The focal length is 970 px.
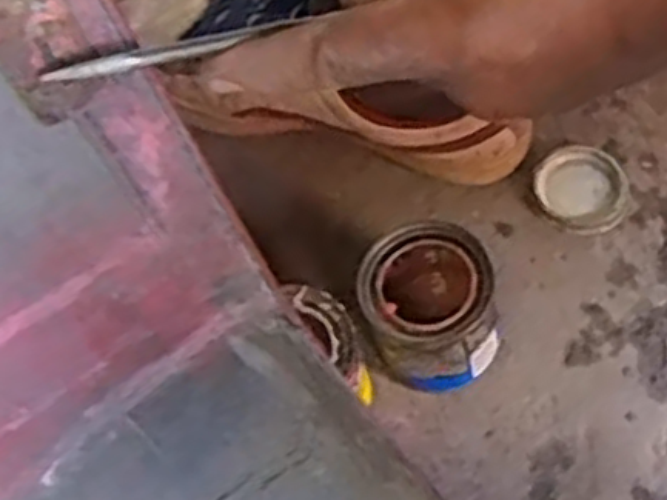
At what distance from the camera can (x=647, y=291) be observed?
0.573 metres

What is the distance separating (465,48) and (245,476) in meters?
0.268

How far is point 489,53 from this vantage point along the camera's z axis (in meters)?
0.277

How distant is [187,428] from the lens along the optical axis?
0.456 meters

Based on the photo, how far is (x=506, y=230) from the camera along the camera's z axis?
0.602m

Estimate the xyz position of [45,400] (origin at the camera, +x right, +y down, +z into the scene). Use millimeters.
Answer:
(-108, 58, 407)

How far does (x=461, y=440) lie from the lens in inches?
21.68

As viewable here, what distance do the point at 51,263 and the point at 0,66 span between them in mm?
84

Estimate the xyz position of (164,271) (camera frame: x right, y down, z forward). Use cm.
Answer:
(-6.4, 0.8, 40.1)

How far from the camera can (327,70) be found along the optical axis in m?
0.294

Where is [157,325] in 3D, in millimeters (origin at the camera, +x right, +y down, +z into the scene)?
(-69, 30, 416)

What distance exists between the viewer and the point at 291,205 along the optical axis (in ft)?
2.064

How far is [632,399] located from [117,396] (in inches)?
11.27

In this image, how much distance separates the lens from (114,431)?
0.434 m

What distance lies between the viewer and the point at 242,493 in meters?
0.475
